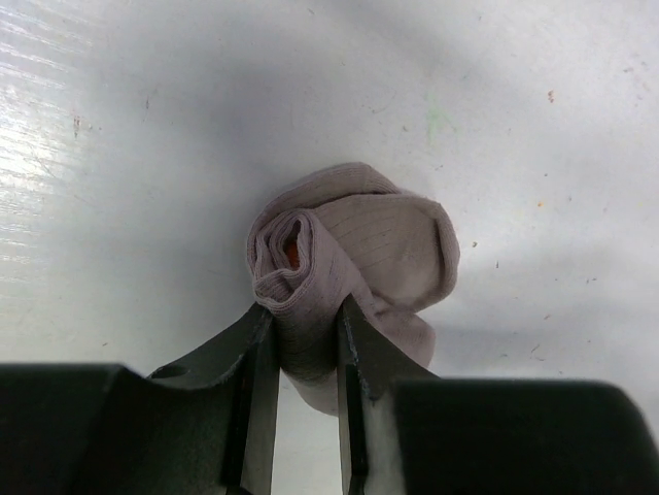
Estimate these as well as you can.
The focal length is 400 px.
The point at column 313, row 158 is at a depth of 15 cm.
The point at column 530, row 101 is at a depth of 18 cm.
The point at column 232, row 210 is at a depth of 15 cm.
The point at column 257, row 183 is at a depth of 15 cm.
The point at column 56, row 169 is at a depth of 12 cm.
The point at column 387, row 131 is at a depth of 16 cm.
